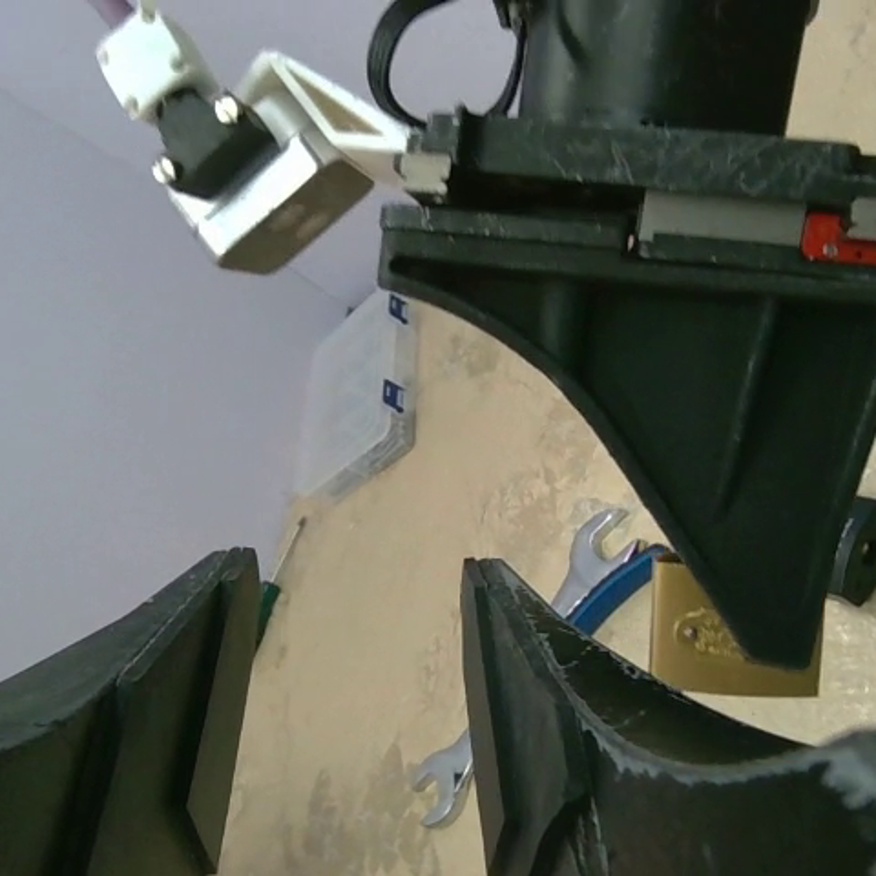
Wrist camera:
To grasp the wrench, the jaws have to slide right.
To be level with the wrench, the gripper must still advance 0.09 metres.
